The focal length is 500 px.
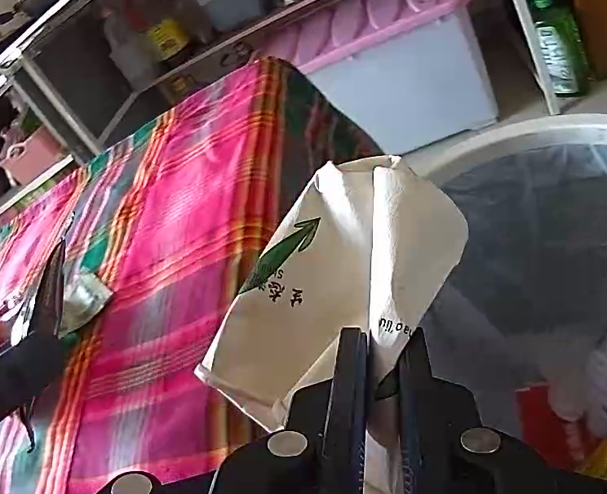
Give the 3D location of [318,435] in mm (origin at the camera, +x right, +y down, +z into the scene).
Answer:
(2, 34, 86)

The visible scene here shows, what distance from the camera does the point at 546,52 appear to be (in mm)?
902

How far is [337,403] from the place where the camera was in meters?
0.093

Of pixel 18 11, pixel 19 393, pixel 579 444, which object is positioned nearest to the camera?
pixel 19 393

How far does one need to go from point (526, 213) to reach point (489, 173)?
0.040m

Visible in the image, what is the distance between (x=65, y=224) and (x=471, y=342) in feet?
1.327

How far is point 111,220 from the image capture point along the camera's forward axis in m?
0.408

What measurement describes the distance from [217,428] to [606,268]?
0.908 ft

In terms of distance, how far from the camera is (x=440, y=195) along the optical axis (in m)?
0.127

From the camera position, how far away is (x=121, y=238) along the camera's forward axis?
0.369 meters

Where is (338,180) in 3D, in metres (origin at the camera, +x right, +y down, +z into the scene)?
(0.010, -0.019, 0.144)

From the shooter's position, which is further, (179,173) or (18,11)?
(18,11)

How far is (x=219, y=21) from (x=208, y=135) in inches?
36.57

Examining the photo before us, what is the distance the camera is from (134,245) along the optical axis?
34.8 centimetres

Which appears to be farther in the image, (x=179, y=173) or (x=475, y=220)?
(x=179, y=173)

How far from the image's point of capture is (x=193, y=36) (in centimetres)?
125.4

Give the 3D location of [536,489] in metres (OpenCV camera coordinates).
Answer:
(0.034, 0.037, 0.064)

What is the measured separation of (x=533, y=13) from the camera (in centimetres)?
86.3

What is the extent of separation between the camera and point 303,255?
154 millimetres

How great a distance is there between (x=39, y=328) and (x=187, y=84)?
4.323ft

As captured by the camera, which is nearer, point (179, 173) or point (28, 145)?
point (179, 173)

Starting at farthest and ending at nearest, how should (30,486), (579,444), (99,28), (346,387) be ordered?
(99,28) > (579,444) > (30,486) > (346,387)

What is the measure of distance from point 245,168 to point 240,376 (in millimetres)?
201
